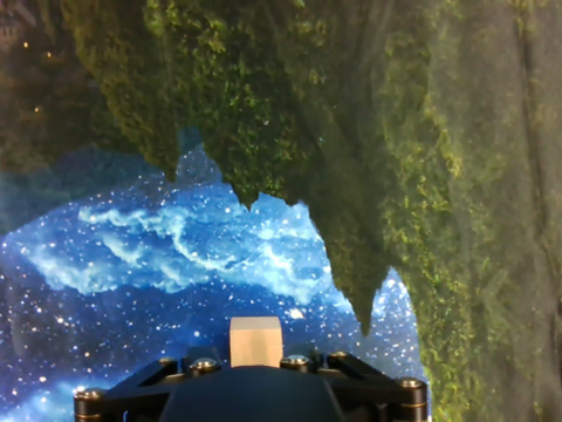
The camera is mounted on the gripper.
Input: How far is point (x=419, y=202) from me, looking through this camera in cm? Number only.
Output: 33.2
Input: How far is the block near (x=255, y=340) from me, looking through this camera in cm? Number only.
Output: 29.8
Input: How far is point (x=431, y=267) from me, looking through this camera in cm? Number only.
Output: 33.4
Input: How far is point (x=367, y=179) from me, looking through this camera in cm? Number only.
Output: 32.9
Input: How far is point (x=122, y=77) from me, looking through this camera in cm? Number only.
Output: 31.7
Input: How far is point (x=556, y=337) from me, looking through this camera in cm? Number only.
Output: 34.2
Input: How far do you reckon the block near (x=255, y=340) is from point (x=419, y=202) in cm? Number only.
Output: 13.2
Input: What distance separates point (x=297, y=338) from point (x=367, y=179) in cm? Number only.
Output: 10.7
